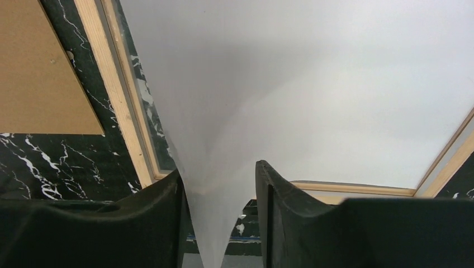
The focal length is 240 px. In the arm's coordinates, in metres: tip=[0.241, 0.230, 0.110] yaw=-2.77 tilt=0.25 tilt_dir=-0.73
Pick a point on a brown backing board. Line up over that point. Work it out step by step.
Brown backing board: at (44, 105)
Where the gripper would land: (239, 95)
Gap right in the image ≈ -0.201 m
Gap up in the image ≈ -0.020 m
Image right, in the arm's axes = (cos(yaw), sin(yaw)) = (cos(-2.77), sin(-2.77)) = (-0.932, -0.363)
Image up, in the arm's axes = (-sin(yaw), cos(yaw)) = (0.363, -0.932)
Move = gap right · image right + gap up · image up = -0.201 · (-0.932, -0.363) + (-0.020) · (0.363, -0.932) = (0.180, 0.092) m
New position = tip + move = (0.241, 0.230) + (0.180, 0.092) = (0.421, 0.322) m
Distance to move = √(0.180² + 0.092²) = 0.202 m
Lined up before the move (within 0.02 m)? 0.202 ≥ 0.02, so no
